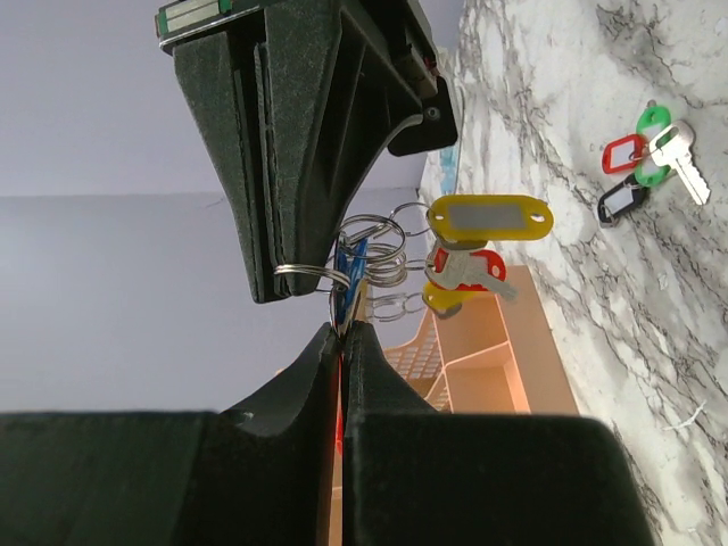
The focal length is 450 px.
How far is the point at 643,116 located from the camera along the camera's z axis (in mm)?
281

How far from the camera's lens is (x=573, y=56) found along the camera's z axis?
0.358 meters

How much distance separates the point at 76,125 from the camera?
735mm

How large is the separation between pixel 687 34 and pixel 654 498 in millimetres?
285

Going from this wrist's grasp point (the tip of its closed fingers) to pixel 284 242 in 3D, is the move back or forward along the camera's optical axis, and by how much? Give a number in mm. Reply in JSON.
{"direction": "back", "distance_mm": 24}

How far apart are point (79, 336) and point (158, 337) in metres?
0.126

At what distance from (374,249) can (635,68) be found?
0.843ft

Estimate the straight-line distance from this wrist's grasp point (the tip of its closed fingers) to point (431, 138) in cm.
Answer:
14.0

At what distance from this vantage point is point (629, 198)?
11.59 inches

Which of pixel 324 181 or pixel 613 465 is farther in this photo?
pixel 324 181

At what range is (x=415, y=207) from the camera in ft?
3.012

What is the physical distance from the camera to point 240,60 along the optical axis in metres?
0.127

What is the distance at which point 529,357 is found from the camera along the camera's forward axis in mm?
394

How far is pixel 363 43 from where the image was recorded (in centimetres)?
13.5

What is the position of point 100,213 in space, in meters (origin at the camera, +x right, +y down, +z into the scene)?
(-0.514, -0.126, 0.849)

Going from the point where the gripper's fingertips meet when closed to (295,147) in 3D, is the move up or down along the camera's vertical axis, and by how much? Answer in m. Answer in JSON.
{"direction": "up", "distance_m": 0.054}

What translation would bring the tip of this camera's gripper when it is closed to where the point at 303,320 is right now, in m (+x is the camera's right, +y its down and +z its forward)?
(-0.104, 0.052, 0.613)

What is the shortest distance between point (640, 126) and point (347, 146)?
0.227 metres

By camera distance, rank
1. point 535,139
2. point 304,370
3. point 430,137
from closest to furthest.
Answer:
point 304,370 → point 430,137 → point 535,139

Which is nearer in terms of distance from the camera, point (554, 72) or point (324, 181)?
point (324, 181)

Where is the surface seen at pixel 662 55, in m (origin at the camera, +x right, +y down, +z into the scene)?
(0.180, -0.137, 0.269)

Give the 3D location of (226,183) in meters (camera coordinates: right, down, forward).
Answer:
(-0.041, -0.028, 0.129)

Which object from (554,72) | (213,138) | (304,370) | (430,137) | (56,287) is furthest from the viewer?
(56,287)

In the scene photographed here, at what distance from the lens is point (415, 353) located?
60.7cm

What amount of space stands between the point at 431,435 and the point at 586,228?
363 millimetres

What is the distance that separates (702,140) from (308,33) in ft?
0.782

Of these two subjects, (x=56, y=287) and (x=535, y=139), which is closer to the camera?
(x=535, y=139)
